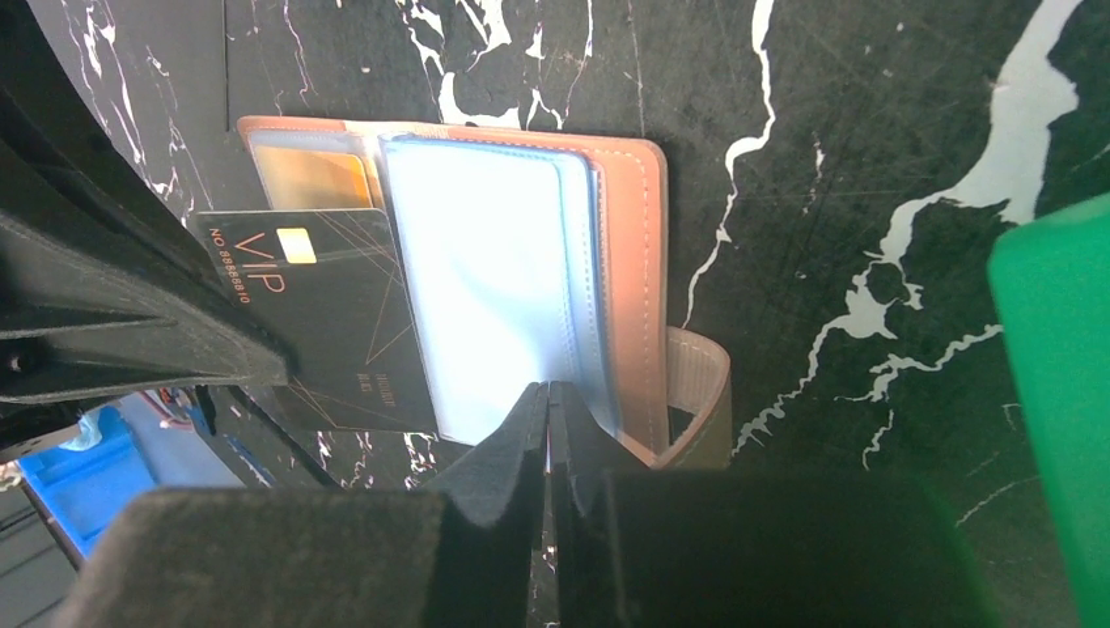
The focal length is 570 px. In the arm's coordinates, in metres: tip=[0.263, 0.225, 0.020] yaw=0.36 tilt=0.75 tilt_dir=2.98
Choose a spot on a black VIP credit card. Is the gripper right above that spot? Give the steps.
Black VIP credit card: pixel (306, 262)
Spot straight below the gripper: (571, 375)
Gap right in the image ≈ -0.072 m
Gap up in the image ≈ 0.025 m
Image right, in the arm's axes = (cos(yaw), sin(yaw)) = (cos(0.36), sin(0.36)) = (0.936, 0.352)
Image up, in the arm's axes = (-sin(yaw), cos(yaw)) = (-0.352, 0.936)
Move = gap right × image right + gap up × image up = -0.072 × (0.936, 0.352) + 0.025 × (-0.352, 0.936) = (-0.076, -0.002) m
Goal = tip + move = (0.263, 0.225) + (-0.076, -0.002) = (0.187, 0.223) m
Length of the move = √((-0.076)² + (-0.002)²) = 0.076 m
Lined up (within 0.02 m)? 0.076 ≥ 0.02, so no
